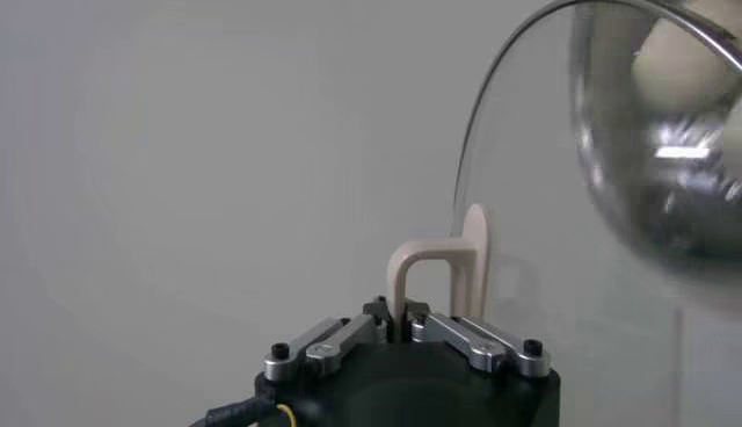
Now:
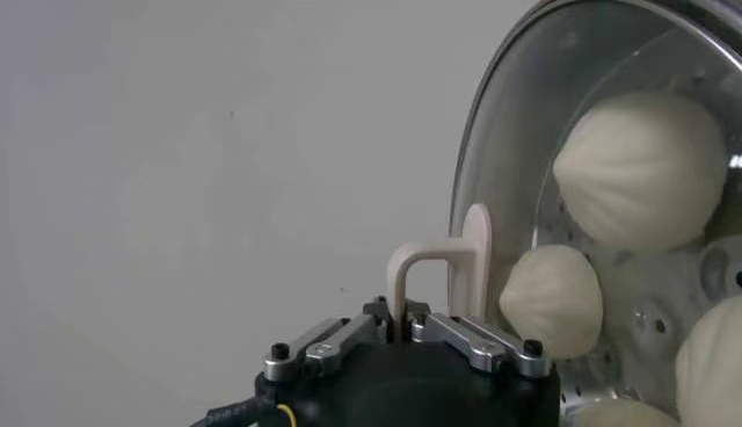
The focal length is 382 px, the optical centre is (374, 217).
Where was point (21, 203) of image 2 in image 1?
[173, 96]
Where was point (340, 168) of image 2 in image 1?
[444, 35]
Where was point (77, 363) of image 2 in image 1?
[222, 233]
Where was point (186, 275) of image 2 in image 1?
[308, 148]
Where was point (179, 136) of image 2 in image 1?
[298, 20]
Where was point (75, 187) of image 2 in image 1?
[214, 77]
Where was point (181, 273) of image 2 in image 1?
[304, 146]
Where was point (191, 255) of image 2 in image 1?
[313, 129]
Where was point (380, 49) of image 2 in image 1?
out of view
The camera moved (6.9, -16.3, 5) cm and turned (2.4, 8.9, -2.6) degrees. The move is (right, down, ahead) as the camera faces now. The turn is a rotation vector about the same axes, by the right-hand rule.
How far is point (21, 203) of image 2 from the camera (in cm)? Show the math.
Match in image 1: (173, 96)
Lens distortion: small
Corrected for the turn = (173, 96) rotated by (-2.4, -8.9, 2.6) degrees = (99, 91)
Parallax in y = 91 - 203 = -112 px
Pixels from centre = 91 - 217 = -126 px
Depth = (focal length * move down - pixels from centre * move ahead) / parallax = (382 * (-16.3) - (-126) * 5) / (-112) = (-6226.6 - (-630)) / (-112) = -5596.6 / (-112) = 50.0 cm
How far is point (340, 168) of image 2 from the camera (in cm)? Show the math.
Match in image 1: (444, 35)
Lens distortion: small
Corrected for the turn = (444, 35) rotated by (-2.4, -8.9, 2.6) degrees = (391, 59)
Parallax in y = 59 - 168 = -109 px
Pixels from centre = 59 - 217 = -158 px
Depth = (focal length * move down - pixels from centre * move ahead) / parallax = (382 * (-16.3) - (-158) * 5) / (-109) = (-6226.6 - (-790)) / (-109) = -5436.6 / (-109) = 49.9 cm
